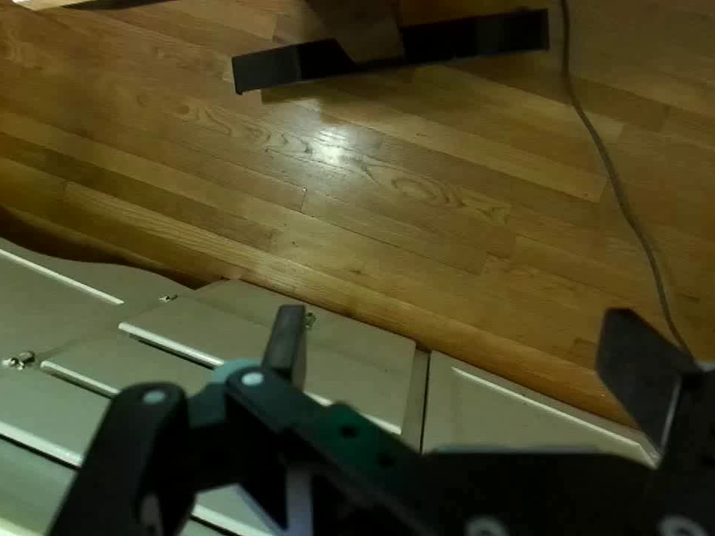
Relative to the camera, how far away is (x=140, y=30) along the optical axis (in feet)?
4.120

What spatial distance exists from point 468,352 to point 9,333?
885 mm

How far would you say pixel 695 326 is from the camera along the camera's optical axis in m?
1.154

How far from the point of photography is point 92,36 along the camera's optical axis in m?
1.276

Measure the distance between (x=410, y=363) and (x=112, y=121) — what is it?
2.968 feet

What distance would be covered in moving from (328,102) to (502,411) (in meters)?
0.740

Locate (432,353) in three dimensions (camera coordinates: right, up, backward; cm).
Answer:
(16.6, -19.2, -121.8)

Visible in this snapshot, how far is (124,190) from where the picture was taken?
1320mm

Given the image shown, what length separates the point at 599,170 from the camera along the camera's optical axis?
3.741ft

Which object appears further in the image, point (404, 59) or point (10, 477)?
point (404, 59)

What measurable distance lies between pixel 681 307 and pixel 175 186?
115.2cm

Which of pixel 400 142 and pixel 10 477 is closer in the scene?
pixel 10 477

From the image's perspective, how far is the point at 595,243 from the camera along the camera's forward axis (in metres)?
1.162

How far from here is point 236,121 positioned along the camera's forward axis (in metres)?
1.249

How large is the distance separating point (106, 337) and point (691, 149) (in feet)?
3.712

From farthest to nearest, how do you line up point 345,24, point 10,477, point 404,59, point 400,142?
1. point 400,142
2. point 404,59
3. point 345,24
4. point 10,477

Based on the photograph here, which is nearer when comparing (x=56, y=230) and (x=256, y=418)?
(x=256, y=418)

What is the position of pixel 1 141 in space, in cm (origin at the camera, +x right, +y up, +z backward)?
(-89.3, 31.7, -135.5)

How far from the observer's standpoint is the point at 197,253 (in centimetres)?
131.2

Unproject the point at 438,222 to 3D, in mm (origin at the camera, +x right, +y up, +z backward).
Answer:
(177, 99, -1209)

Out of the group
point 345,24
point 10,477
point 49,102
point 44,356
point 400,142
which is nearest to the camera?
point 10,477

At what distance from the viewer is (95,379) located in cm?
66.6

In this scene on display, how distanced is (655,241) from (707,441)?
3.923 feet
